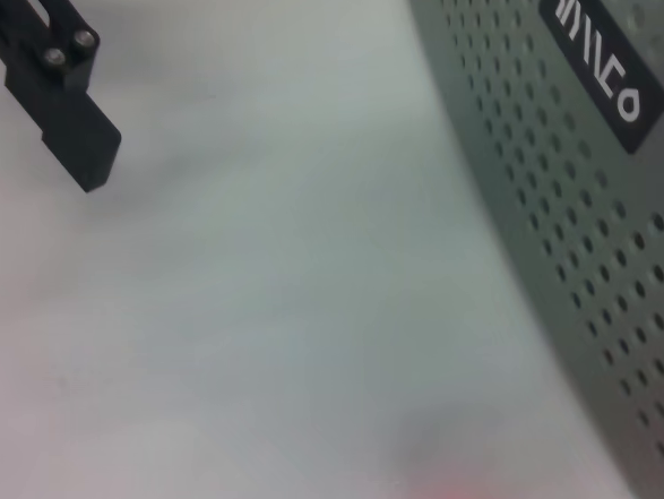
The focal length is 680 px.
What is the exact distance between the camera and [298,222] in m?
0.276

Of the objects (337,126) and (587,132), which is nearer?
(587,132)

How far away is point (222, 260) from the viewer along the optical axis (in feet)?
0.875

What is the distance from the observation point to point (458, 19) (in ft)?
0.823

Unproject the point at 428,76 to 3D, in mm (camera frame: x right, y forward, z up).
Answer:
(41, 290, 73)

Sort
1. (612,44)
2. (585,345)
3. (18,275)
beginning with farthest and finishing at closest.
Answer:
1. (18,275)
2. (585,345)
3. (612,44)

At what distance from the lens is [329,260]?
10.62 inches

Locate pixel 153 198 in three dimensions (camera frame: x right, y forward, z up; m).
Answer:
(-0.071, 0.277, 0.020)

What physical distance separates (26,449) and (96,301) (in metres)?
0.055

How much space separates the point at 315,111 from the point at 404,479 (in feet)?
0.518

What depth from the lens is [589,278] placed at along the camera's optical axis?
207 mm

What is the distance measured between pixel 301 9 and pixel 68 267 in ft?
0.529

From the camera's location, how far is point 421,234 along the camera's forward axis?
27.7 cm

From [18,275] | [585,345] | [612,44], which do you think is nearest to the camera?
[612,44]

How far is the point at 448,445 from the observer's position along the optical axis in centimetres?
24.1

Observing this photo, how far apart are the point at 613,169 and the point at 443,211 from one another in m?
0.102

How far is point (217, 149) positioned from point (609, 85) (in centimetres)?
16.3

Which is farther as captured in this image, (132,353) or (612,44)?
(132,353)

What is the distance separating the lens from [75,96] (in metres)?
0.196

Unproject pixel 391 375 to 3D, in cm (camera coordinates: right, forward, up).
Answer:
(2.2, 25.1, -4.6)

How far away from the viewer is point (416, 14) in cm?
29.0

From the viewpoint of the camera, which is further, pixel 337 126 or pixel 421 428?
pixel 337 126

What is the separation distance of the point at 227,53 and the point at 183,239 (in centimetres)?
9.5
